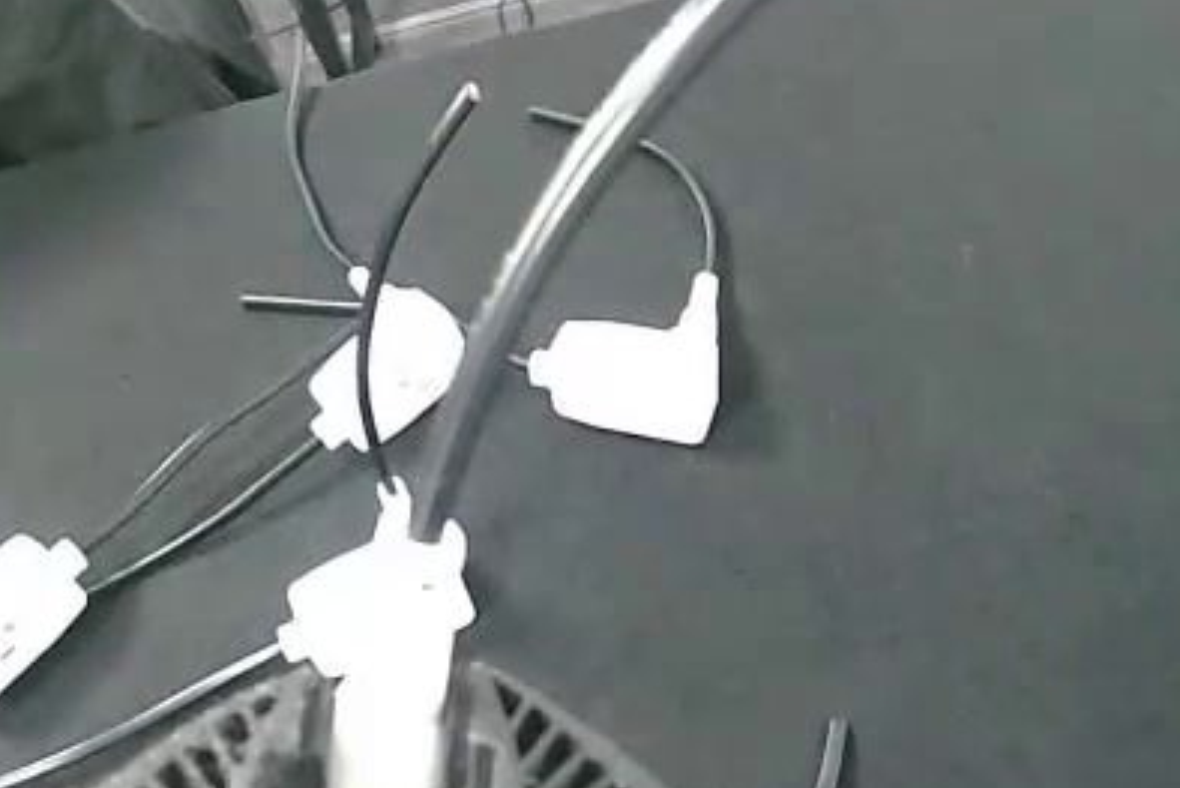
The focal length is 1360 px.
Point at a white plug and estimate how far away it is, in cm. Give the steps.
Pixel: (645, 382)
Endpoints: (531, 359), (717, 359)
Size in the image = 717 - 531 = 186 px
Real size ≈ 5.7 cm
Depth = focal length * real size / size in the image = 1360 * 5.7 / 186 = 41.7 cm
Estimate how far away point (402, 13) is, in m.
1.593
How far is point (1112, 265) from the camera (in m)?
0.389
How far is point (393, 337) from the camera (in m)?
0.442
